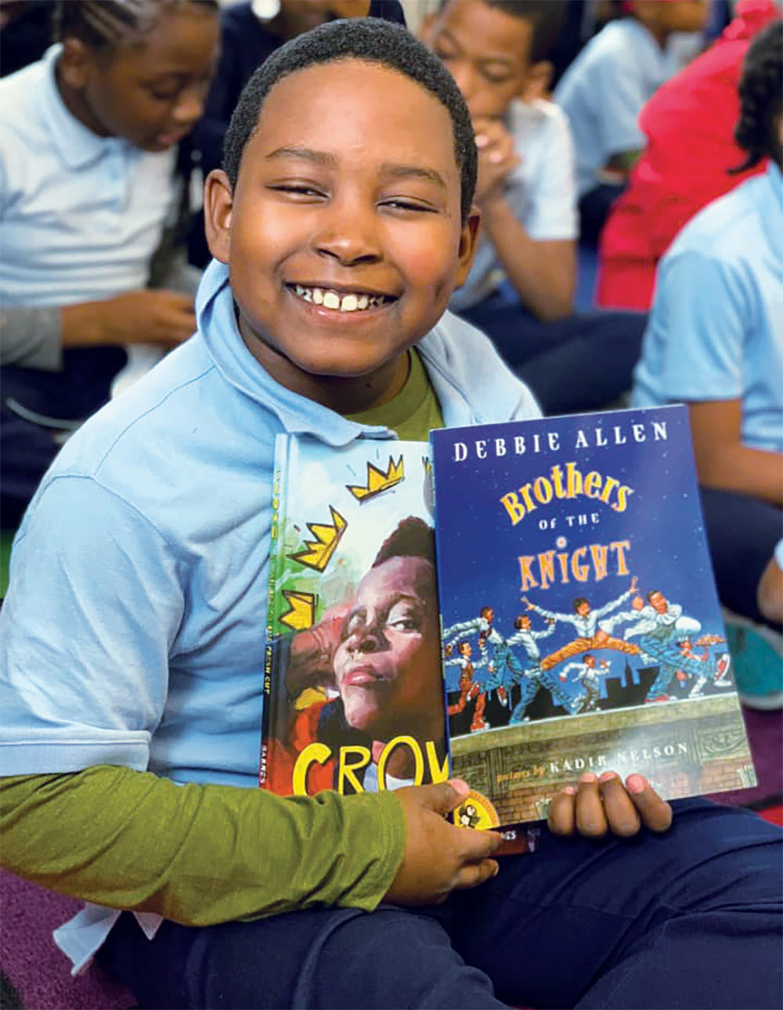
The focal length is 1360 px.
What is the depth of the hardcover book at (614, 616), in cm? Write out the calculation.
Edges: (483, 426), (544, 819)
Physical span ≈ 25.9 cm
Span in pixels = √((544 − 483)² + (819 − 426)²) = 398 px
Distance from the camera = focal length × physical span ÷ span in pixels = 1360 × 25.9 ÷ 398 = 88.5 cm
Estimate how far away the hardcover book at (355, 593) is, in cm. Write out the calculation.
Edges: (360, 441), (357, 794)
Physical span ≈ 21.3 cm
Span in pixels = √((360 − 357)² + (794 − 441)²) = 353 px
Distance from the camera = focal length × physical span ÷ span in pixels = 1360 × 21.3 ÷ 353 = 82.1 cm
